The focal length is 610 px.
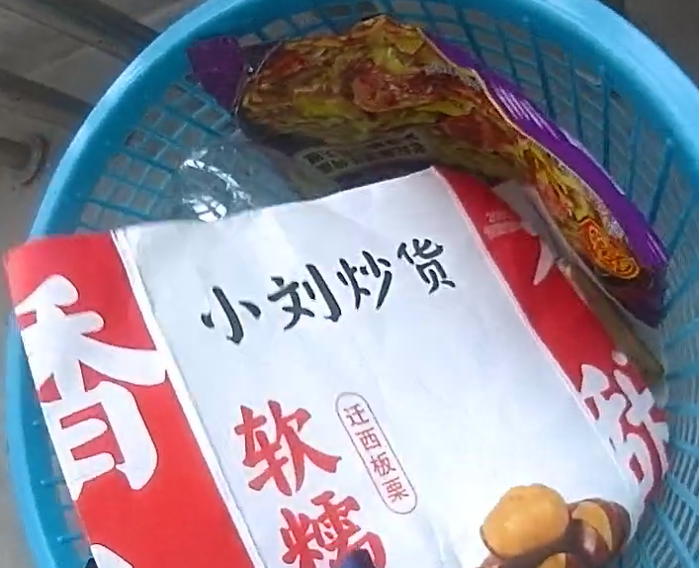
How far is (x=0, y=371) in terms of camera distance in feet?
1.964

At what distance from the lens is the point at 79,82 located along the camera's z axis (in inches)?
21.74

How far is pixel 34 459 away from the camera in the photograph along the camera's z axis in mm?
226

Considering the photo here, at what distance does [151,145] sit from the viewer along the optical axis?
0.237 m

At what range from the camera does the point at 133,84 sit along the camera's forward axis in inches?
8.55

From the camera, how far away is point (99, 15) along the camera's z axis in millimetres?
401

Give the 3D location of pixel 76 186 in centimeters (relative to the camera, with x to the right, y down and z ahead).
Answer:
(-10.8, -4.4, 23.0)

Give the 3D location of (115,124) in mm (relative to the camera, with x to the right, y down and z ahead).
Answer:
(-88, -67, 224)

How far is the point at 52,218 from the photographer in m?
0.229

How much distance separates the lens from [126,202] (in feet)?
0.822

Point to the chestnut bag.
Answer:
[314, 448]

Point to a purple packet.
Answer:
[443,122]
